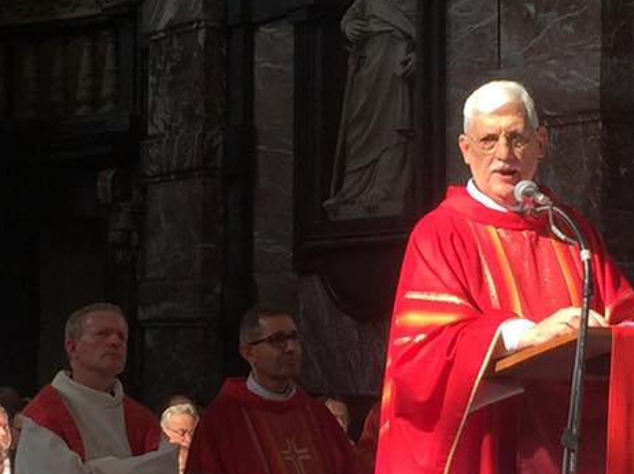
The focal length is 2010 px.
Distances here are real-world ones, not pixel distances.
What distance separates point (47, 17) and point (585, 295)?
465 inches

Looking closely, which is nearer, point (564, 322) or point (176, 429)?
point (564, 322)

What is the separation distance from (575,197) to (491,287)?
4.65 m

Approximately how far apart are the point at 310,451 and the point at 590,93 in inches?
123

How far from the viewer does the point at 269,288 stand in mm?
12509

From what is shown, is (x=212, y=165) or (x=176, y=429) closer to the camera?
(x=176, y=429)

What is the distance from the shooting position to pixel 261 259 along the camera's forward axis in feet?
41.3

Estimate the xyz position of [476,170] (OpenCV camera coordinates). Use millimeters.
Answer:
(372, -155, 4722)

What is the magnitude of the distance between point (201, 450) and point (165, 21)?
7.17 m

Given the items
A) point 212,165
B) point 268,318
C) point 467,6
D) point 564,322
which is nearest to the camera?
point 564,322

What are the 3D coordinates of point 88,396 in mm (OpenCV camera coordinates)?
(-723, 506, 6357)

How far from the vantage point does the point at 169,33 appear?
43.6ft

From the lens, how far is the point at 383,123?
11.4 meters

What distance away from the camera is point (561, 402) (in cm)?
459

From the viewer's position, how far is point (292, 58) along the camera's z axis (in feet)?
40.4

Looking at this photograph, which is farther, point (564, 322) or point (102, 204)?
point (102, 204)

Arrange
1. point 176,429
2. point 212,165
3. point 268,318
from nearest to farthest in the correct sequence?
point 268,318 < point 176,429 < point 212,165

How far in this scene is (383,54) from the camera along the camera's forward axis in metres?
11.5

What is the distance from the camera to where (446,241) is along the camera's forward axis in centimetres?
464

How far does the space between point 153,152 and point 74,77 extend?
1.86 m

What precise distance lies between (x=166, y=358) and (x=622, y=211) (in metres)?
4.70

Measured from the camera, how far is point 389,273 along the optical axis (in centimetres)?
1117

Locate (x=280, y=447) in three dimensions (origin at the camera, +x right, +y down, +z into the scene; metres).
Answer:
(-0.12, 0.68, 6.54)
